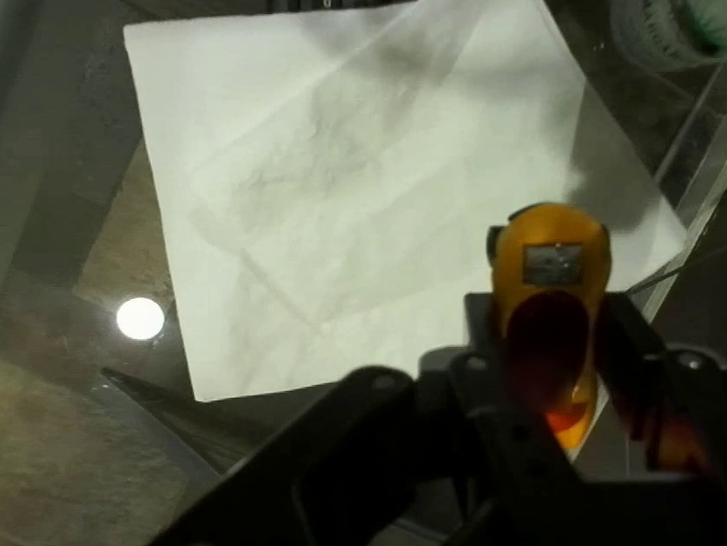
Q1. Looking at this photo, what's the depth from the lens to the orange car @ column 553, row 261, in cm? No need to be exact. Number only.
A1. 15

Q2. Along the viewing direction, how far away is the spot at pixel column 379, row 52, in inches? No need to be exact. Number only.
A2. 10

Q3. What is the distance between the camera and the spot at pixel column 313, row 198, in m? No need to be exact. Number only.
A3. 0.28

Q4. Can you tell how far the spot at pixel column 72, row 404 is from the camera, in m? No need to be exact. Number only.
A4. 0.33

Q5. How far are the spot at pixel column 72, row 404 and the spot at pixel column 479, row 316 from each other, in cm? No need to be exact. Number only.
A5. 26

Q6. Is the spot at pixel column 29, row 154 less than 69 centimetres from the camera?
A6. Yes.

